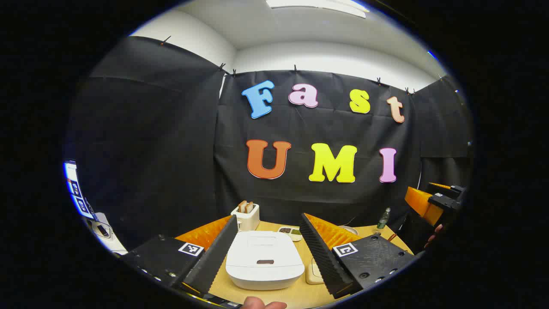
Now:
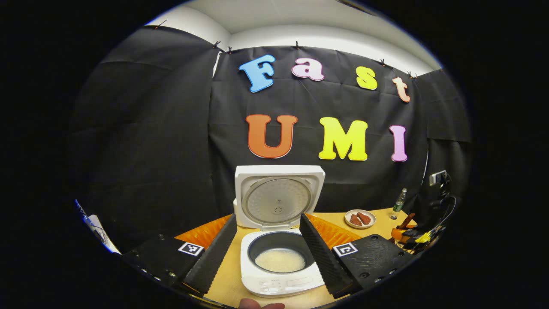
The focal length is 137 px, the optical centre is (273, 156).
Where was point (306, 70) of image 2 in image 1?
[301, 97]
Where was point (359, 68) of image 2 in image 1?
[353, 91]
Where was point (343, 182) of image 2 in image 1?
[331, 201]
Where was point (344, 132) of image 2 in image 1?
[333, 157]
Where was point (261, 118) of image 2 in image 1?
[259, 143]
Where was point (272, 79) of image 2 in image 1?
[271, 106]
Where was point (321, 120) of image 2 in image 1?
[313, 146]
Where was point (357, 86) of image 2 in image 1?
[349, 111]
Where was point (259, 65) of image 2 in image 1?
[259, 91]
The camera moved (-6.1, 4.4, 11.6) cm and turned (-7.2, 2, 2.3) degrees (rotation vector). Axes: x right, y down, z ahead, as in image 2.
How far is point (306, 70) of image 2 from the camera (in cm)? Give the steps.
Match in image 1: (301, 97)
Lens distortion: too large to triangulate
Depth by eye ~ 72.8 cm
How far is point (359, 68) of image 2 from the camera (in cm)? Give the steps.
Match in image 1: (353, 91)
Lens distortion: too large to triangulate
Depth by eye ~ 63.5 cm
